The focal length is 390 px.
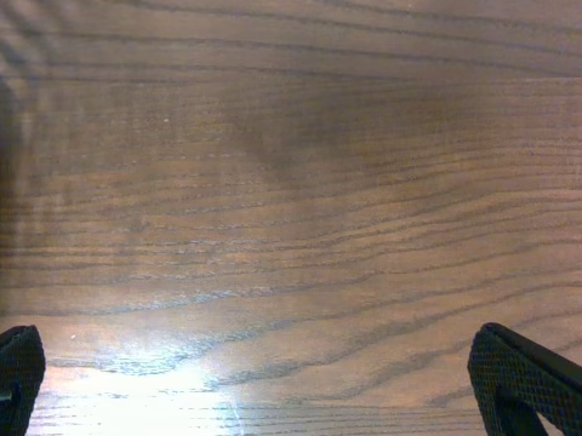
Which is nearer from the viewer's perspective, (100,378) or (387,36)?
(100,378)

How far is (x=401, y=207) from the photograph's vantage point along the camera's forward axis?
237 mm

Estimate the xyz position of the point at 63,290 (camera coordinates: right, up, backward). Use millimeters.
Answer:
(-138, -44, -228)

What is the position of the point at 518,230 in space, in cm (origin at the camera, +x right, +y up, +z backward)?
(13.1, -0.7, -23.7)

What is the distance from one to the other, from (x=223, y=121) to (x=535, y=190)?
188 mm

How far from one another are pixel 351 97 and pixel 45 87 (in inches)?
7.66

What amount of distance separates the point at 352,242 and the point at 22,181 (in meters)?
0.21

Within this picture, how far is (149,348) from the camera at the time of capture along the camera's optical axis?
0.23 m

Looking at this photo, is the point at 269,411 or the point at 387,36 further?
the point at 387,36

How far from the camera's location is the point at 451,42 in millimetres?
246

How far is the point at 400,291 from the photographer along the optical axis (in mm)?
232

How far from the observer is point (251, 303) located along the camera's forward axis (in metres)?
0.23

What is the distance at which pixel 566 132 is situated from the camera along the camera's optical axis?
0.796ft

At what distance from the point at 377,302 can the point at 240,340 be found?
0.08 m

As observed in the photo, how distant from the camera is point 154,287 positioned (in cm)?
23.0

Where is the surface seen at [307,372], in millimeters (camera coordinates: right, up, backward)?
(9, -89, -227)

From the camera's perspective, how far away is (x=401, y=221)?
23.6cm

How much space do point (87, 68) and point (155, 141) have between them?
2.65 inches

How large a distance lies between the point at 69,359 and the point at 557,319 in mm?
283

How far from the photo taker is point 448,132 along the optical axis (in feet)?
0.79
